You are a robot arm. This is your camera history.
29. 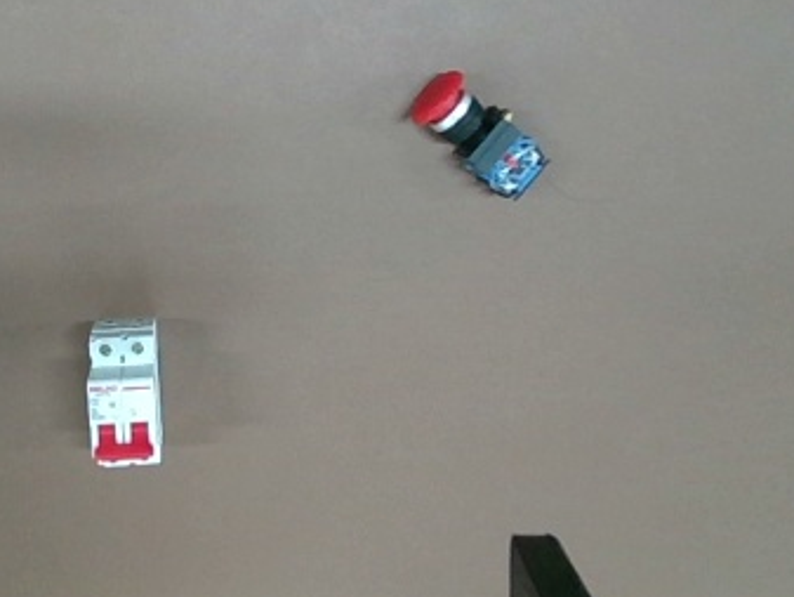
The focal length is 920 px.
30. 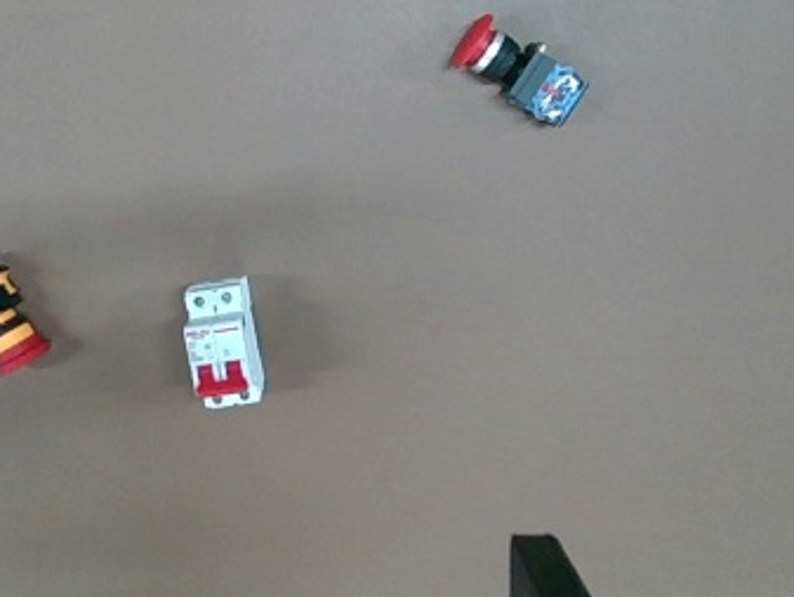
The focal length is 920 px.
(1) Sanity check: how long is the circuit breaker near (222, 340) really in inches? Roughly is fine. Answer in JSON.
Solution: {"value_in": 3}
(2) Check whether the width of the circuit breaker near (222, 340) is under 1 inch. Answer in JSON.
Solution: {"value": false}
